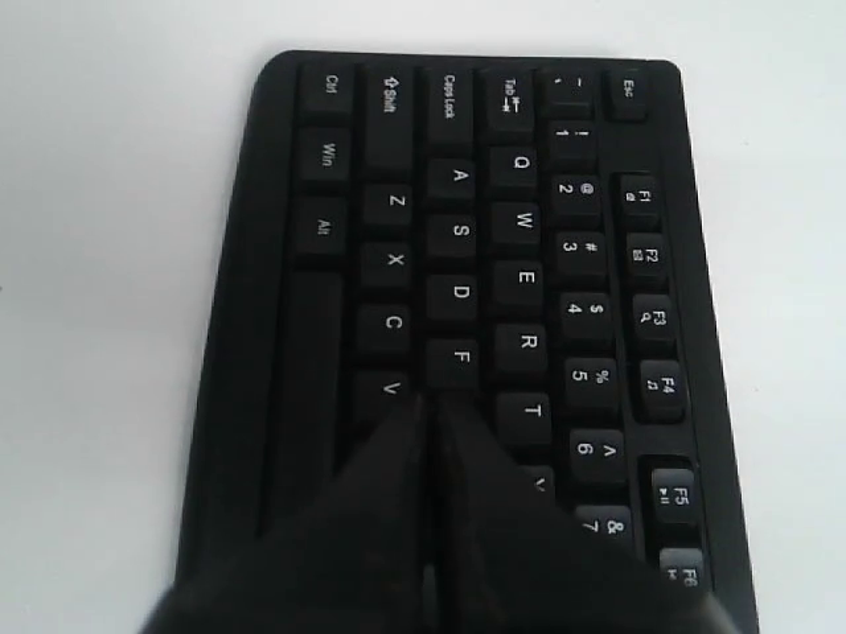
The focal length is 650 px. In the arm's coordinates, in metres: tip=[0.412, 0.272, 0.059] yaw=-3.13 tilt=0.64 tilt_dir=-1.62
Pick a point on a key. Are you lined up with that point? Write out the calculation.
Key: pixel (389, 85)
Spot straight below the gripper: (410, 475)
Error right in the image ≈ -0.010 m
Error up in the image ≈ 0.119 m
Image right, in the arm's axes = (cos(yaw), sin(yaw)) = (cos(-3.13), sin(-3.13)) = (-1.000, -0.012)
Image up, in the arm's axes = (-sin(yaw), cos(yaw)) = (0.012, -1.000)
Move = error right * image right + error up * image up = -0.010 * (-1.000, -0.012) + 0.119 * (0.012, -1.000) = (0.011, -0.119) m
Goal = tip + move = (0.412, 0.272) + (0.011, -0.119) = (0.423, 0.153) m
Distance to move = sqrt(0.011^2 + (-0.119)^2) = 0.120 m
Lined up (within 0.02 m)? 0.120 >= 0.02, so no
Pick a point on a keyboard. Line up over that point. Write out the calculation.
Keyboard: pixel (480, 221)
Spot straight below the gripper: (410, 475)
Error right in the image ≈ 0.019 m
Error up in the image ≈ 0.073 m
Image right, in the arm's axes = (cos(yaw), sin(yaw)) = (cos(-3.13), sin(-3.13)) = (-1.000, -0.012)
Image up, in the arm's axes = (-sin(yaw), cos(yaw)) = (0.012, -1.000)
Move = error right * image right + error up * image up = 0.019 * (-1.000, -0.012) + 0.073 * (0.012, -1.000) = (-0.018, -0.073) m
Goal = tip + move = (0.412, 0.272) + (-0.018, -0.073) = (0.394, 0.199) m
Distance to move = sqrt((-0.018)^2 + (-0.073)^2) = 0.075 m
Lined up to begin with (within 0.02 m)? 0.075 >= 0.02, so no
